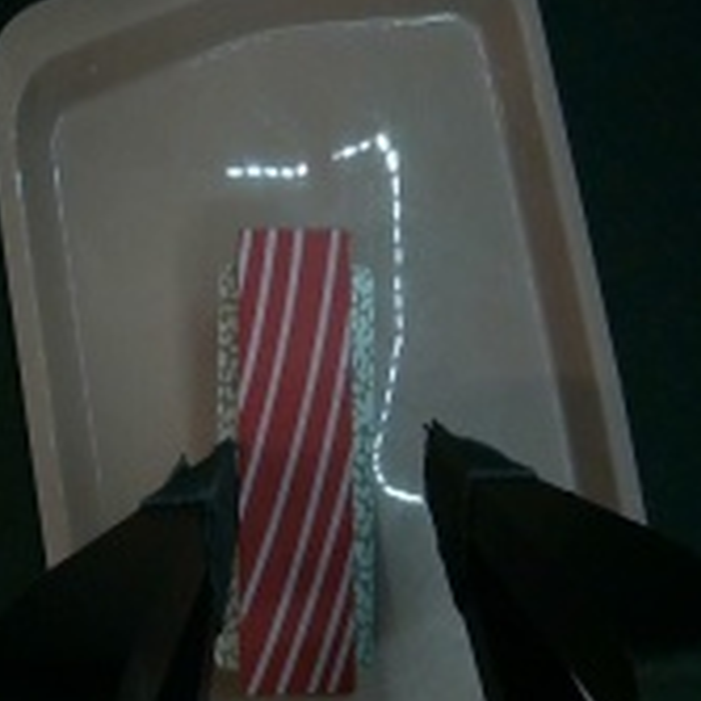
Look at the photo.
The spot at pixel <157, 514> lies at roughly 10.6 centimetres from the camera.
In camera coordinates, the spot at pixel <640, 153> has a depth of 20.0 centimetres.
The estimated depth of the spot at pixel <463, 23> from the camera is 19.2 centimetres.
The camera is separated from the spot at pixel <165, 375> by 16.8 centimetres.
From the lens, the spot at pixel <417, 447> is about 17.7 centimetres away.
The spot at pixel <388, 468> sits 17.5 centimetres from the camera.
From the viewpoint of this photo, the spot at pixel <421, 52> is 19.0 centimetres away.
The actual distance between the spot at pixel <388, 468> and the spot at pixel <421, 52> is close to 8.8 centimetres.
